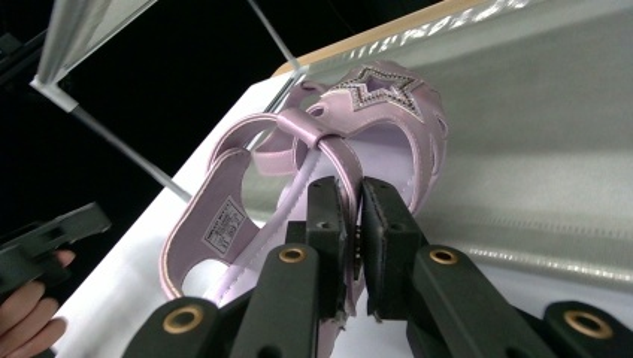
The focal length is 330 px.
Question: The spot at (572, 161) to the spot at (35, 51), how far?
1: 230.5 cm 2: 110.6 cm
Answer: 2: 110.6 cm

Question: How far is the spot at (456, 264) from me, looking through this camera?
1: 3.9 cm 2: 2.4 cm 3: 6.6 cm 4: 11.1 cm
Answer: 3: 6.6 cm

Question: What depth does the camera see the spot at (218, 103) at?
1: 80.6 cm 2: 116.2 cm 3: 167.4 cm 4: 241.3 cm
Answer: 2: 116.2 cm

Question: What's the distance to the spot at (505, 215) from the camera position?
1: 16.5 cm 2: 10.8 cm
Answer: 1: 16.5 cm

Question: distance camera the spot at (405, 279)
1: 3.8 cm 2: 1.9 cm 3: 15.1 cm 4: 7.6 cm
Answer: 4: 7.6 cm

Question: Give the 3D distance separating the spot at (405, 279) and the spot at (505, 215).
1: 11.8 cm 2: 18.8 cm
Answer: 1: 11.8 cm

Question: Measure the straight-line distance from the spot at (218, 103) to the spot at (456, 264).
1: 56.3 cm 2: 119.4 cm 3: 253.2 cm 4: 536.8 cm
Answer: 2: 119.4 cm

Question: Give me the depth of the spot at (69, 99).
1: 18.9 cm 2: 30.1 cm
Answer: 2: 30.1 cm

